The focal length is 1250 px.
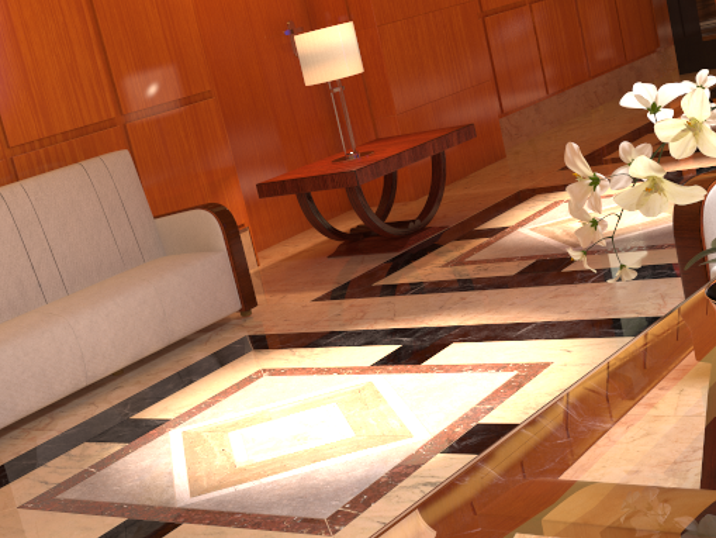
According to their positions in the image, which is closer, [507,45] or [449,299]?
[449,299]

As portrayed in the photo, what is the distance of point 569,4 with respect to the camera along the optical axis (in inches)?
430

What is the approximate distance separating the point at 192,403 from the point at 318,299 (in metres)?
1.47

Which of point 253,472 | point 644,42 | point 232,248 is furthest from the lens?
point 644,42

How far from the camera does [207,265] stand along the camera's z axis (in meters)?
5.93

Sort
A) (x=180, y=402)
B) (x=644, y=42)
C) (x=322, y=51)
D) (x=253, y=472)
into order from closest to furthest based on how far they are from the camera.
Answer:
1. (x=253, y=472)
2. (x=180, y=402)
3. (x=322, y=51)
4. (x=644, y=42)

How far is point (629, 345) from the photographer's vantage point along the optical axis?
272 cm

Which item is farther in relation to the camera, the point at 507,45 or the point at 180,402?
the point at 507,45

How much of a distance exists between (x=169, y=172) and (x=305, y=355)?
81.5 inches

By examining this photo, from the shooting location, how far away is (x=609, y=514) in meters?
1.92

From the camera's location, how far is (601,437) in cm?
224

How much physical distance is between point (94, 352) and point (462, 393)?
72.0 inches

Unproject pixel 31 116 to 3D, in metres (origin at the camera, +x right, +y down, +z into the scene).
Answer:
(-1.62, -0.76, 6.12)

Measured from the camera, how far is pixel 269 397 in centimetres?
471

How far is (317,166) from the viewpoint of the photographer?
7086 millimetres

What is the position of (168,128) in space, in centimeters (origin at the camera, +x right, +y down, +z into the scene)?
(-106, -78, 689)

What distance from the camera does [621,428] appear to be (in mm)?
2254

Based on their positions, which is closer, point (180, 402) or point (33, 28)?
point (180, 402)

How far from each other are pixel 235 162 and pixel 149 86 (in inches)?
46.8

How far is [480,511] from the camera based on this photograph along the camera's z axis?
2.03 metres

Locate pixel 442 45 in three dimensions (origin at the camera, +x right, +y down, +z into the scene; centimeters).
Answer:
(59, -158, 896)

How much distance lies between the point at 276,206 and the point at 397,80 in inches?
47.5

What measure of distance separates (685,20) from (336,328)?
7794mm
